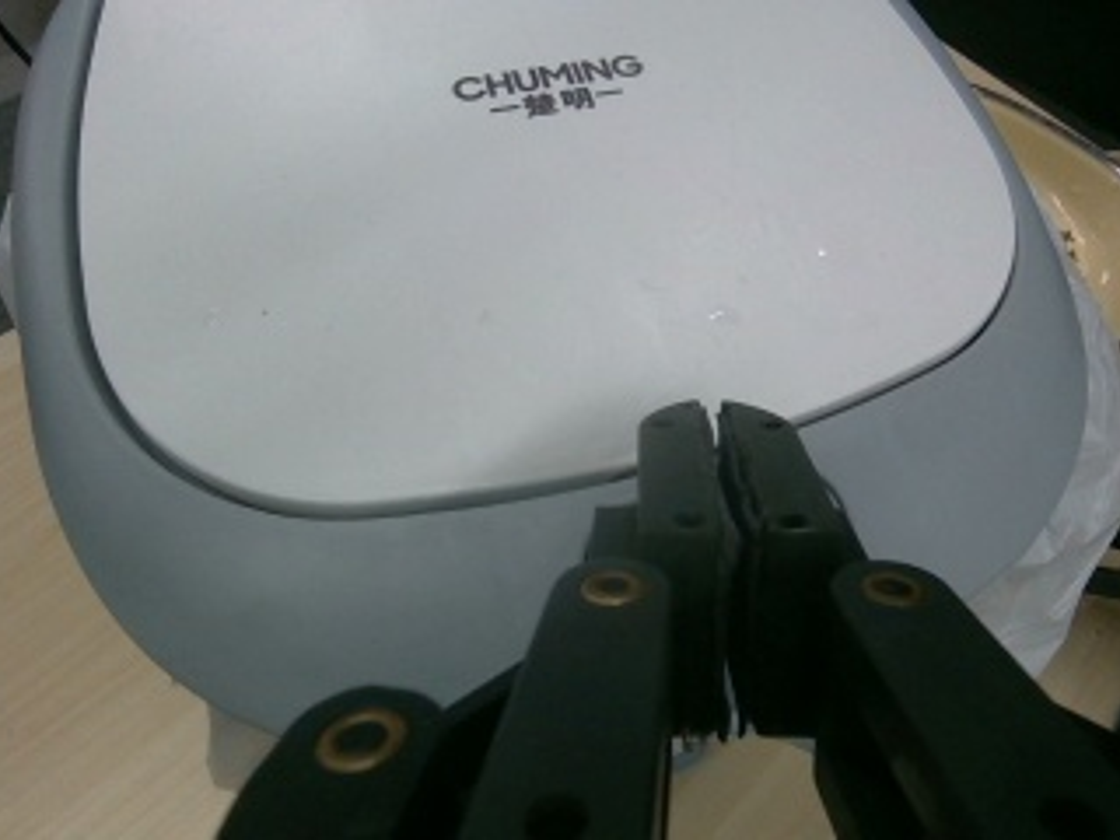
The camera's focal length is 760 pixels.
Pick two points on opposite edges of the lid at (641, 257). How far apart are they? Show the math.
Actual size ≈ 15.2 cm
Endpoints: (82, 257), (1009, 257)
Size in the image = 1009 - 82 = 927 px
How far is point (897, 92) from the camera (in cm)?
15.5
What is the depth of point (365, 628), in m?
0.085
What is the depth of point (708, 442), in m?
0.091
